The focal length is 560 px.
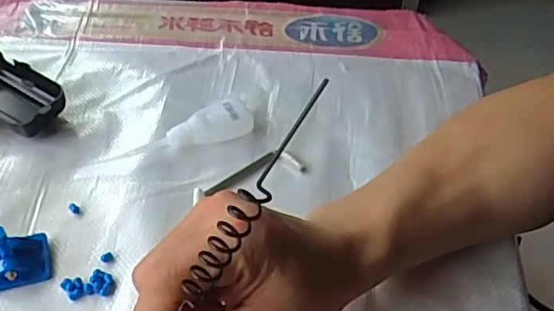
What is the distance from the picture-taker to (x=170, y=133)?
0.42m

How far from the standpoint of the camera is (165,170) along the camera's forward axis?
41.3 cm

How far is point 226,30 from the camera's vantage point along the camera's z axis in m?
0.54

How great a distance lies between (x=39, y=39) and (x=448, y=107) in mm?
380

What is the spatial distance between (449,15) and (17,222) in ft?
7.37

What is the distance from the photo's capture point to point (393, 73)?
502mm

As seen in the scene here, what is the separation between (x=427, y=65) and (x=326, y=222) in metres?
0.26

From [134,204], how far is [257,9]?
26.2cm

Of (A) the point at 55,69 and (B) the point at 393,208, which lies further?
(A) the point at 55,69

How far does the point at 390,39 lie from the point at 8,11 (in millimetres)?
382

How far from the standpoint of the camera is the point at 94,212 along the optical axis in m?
0.39

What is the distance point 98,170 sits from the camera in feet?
1.35

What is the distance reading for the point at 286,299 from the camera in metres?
0.25

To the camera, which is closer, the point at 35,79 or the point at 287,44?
the point at 35,79

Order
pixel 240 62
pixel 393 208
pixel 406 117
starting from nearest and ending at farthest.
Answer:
pixel 393 208, pixel 406 117, pixel 240 62

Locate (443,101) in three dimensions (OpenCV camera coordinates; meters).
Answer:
(0.138, -0.045, 0.473)

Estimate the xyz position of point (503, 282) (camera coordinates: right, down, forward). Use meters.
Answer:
(0.141, 0.079, 0.354)

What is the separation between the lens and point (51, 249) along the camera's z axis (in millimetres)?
369

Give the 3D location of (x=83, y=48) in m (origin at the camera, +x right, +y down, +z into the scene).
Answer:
(-0.182, -0.101, 0.523)

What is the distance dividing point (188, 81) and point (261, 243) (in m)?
0.28

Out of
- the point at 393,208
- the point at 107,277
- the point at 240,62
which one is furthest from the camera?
the point at 240,62

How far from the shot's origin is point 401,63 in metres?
0.51
